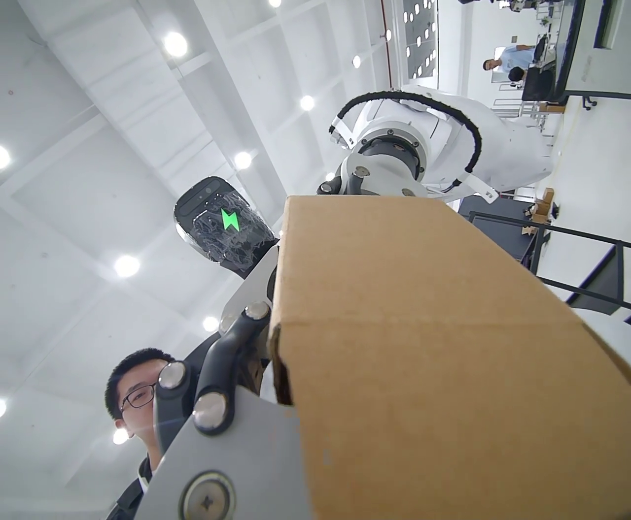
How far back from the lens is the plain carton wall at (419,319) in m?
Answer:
0.06
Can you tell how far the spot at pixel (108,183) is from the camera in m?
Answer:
2.59
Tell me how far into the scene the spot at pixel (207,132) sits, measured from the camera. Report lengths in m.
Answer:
3.06
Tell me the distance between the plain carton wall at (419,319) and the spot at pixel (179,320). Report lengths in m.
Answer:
3.93
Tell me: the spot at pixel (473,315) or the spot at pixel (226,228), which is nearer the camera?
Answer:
spot at pixel (473,315)
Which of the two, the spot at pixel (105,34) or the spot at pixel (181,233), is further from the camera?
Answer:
spot at pixel (105,34)
